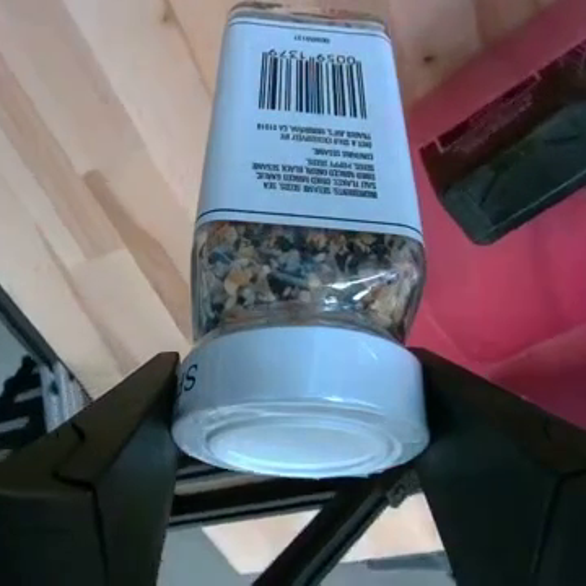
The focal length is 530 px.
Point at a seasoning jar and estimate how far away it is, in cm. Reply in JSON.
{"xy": [298, 407], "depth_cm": 8.0}
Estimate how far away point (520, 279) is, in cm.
28.9
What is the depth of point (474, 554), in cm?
8.3
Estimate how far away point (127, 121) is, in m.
0.270
